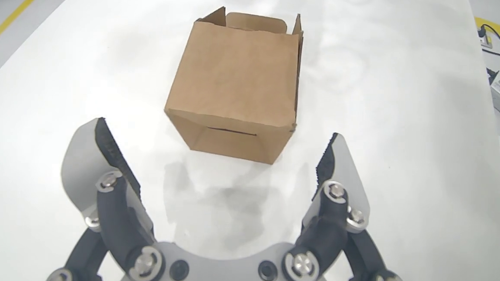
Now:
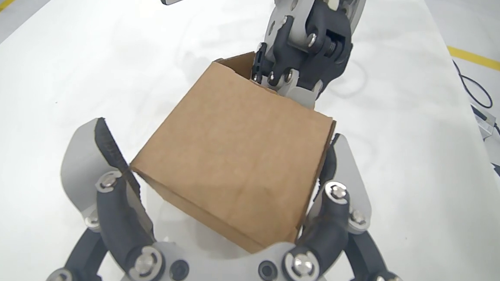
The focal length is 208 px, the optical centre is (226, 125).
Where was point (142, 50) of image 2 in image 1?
[174, 7]
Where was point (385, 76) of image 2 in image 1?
[398, 33]
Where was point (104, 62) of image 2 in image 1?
[143, 17]
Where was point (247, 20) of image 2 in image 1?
out of view
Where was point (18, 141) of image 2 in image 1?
[79, 74]
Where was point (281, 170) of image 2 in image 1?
[267, 72]
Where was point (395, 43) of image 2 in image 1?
[416, 4]
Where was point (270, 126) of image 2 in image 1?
[264, 45]
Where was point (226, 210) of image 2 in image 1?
[224, 92]
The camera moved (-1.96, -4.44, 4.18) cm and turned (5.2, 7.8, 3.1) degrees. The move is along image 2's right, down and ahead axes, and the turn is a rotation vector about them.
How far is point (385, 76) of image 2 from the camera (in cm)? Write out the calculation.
Match in image 1: (398, 33)
Lens distortion: too large to triangulate
Estimated depth: about 25.3 cm
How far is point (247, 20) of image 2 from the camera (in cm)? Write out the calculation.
Match in image 1: out of view, so can't triangulate
Estimated depth: about 28.6 cm
